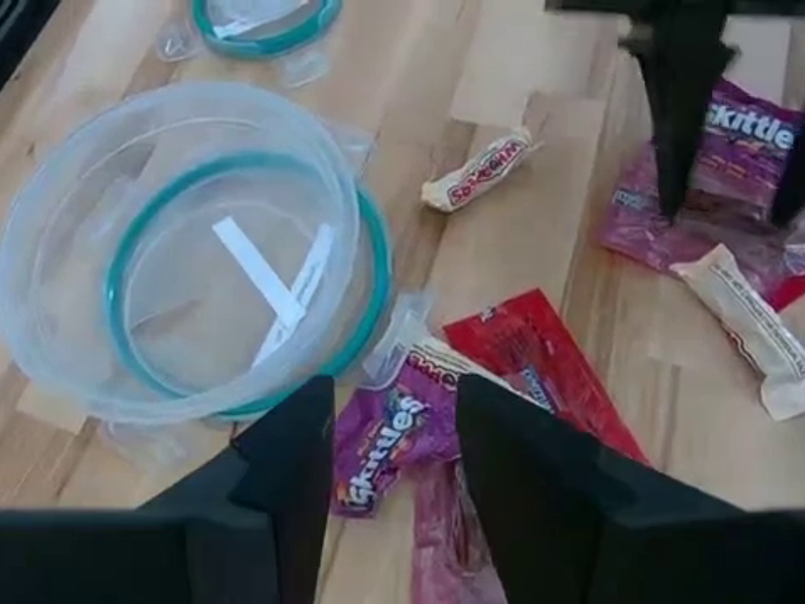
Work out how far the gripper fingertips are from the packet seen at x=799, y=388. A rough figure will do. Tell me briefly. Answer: Approximately 0.25 meters.
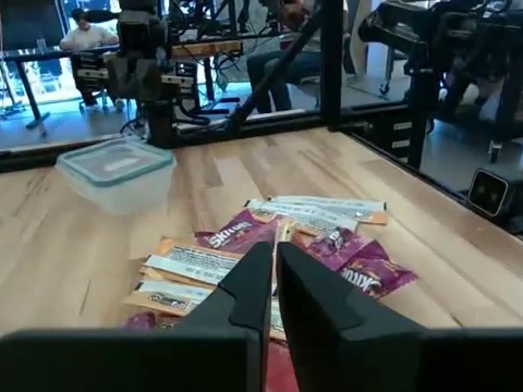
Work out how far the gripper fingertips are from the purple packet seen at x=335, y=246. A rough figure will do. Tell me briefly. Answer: Approximately 0.25 meters.
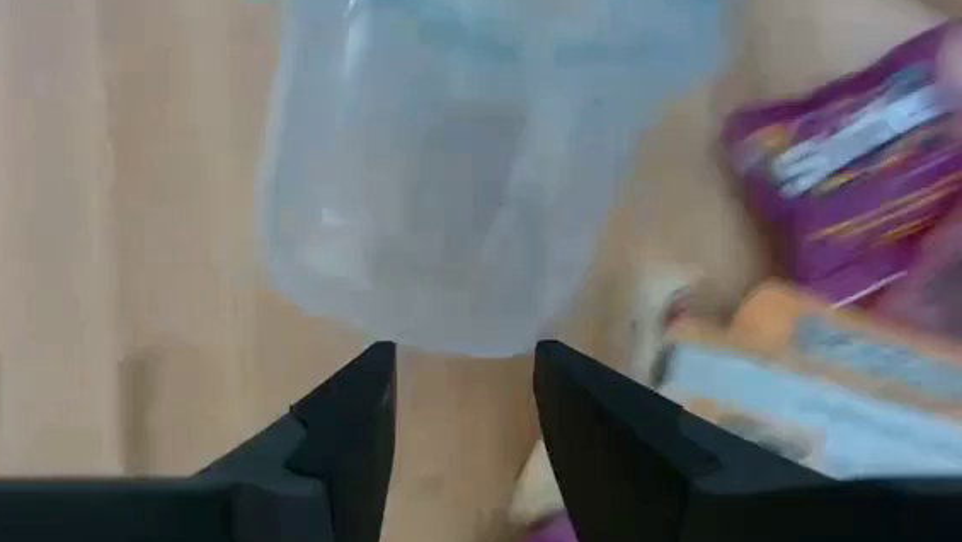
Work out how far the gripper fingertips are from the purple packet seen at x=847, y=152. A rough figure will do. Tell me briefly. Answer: Approximately 0.17 meters.
